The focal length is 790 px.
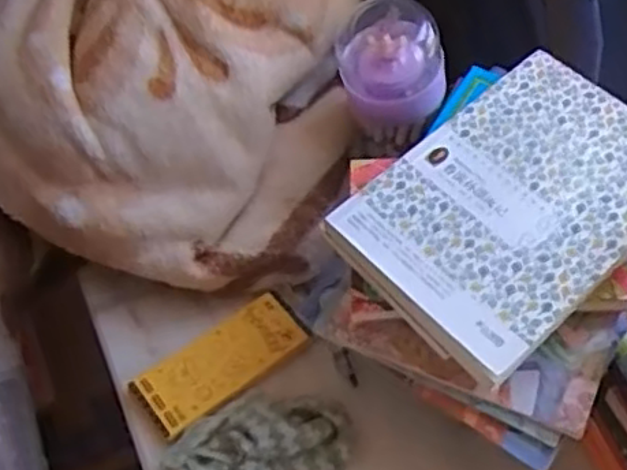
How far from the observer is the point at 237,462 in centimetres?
59.8

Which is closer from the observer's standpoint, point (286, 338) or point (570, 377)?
point (570, 377)

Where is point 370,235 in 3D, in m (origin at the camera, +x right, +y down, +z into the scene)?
(0.039, 0.000, 0.527)

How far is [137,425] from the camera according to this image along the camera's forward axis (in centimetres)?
64.1

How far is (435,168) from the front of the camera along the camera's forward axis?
546 millimetres

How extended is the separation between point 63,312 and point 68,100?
12.19 inches

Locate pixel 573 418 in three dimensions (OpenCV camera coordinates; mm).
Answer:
(166, 118, 499)

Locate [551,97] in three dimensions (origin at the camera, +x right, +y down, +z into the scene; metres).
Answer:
(0.174, -0.100, 0.563)

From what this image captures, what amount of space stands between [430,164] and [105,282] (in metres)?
0.323

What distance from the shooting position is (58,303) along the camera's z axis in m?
0.874

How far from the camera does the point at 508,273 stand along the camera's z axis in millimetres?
498

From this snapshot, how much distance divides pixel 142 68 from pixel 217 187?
4.40 inches

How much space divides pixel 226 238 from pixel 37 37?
21.7 centimetres

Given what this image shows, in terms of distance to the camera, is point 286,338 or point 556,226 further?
point 286,338

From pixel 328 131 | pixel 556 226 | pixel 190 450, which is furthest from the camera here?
pixel 328 131

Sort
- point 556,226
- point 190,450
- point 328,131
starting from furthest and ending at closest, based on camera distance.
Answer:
point 328,131
point 190,450
point 556,226

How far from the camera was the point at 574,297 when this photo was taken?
48.2cm

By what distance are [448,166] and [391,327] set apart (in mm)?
120

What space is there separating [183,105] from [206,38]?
57mm

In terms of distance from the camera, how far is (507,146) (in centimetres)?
54.6

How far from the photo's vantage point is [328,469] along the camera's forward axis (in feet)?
2.018

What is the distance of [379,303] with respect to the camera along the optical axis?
1.763 ft

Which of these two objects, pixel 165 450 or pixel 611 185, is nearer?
pixel 611 185
